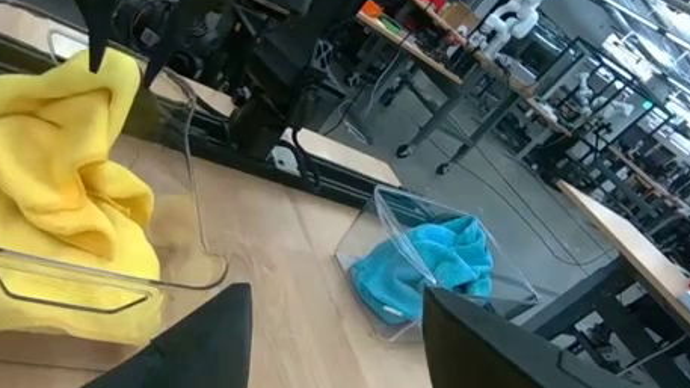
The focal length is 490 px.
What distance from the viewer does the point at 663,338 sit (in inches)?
94.48

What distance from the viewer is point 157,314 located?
0.305 m

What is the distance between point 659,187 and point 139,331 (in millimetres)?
5336

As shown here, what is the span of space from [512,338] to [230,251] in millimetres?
410

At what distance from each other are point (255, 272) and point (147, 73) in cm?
20.6

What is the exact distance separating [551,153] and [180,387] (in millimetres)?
5489

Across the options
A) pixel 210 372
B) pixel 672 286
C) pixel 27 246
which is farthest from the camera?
pixel 672 286

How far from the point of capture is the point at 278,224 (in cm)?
55.7

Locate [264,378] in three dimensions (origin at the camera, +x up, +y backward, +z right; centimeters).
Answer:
(-14.6, -37.8, -6.4)

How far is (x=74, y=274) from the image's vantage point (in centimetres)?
23.3

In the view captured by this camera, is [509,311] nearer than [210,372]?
No

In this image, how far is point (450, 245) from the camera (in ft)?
2.065

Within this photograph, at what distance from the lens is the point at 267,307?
442 millimetres

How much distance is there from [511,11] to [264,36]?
11.272ft

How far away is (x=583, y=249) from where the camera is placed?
4609mm

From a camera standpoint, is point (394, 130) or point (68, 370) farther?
point (394, 130)

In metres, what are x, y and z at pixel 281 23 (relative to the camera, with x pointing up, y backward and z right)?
(0.182, -0.526, -0.069)

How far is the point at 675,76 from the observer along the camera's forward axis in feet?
15.877

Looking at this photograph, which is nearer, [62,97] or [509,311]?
[62,97]

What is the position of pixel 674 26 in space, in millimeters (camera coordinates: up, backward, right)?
(1525, -4855, 2981)

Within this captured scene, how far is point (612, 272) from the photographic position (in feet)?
7.431

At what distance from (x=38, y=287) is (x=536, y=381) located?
0.819ft

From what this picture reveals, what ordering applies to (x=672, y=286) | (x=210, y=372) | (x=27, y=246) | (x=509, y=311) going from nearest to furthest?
(x=210, y=372), (x=27, y=246), (x=509, y=311), (x=672, y=286)
